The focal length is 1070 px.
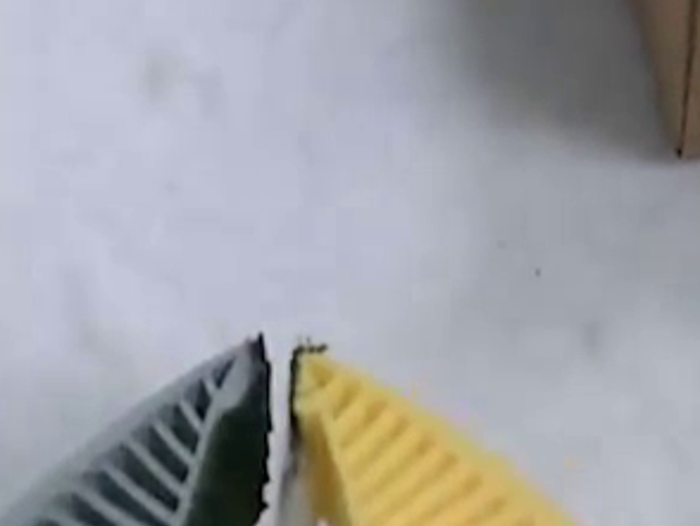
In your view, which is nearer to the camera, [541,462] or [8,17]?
[541,462]

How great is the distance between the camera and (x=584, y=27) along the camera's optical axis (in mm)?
204

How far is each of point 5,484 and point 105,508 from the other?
96mm

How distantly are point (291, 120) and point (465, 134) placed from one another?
3.5 centimetres

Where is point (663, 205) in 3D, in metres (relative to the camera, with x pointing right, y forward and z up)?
(0.054, 0.185, 0.010)

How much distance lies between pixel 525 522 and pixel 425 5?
0.13 m

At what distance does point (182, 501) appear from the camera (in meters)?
0.11

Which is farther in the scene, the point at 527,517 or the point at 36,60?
the point at 36,60

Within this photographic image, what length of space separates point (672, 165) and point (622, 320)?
1.19 inches

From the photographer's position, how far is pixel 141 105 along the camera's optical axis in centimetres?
22.1

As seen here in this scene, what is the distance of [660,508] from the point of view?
16.6 cm

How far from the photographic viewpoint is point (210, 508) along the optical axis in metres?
0.11

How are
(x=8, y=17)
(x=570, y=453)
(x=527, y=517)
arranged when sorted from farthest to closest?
(x=8, y=17), (x=570, y=453), (x=527, y=517)

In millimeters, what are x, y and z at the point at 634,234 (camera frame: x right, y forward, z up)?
(49, 185, 5)

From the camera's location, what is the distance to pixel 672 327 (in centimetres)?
17.6

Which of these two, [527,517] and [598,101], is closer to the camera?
[527,517]

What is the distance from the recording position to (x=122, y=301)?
0.20 meters

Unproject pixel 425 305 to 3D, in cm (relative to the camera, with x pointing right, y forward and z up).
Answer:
(1.3, 18.8, -0.7)

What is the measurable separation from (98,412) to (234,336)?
27mm

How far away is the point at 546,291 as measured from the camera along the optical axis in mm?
184

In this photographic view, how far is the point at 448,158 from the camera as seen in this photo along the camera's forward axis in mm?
199

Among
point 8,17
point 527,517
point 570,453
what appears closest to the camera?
point 527,517
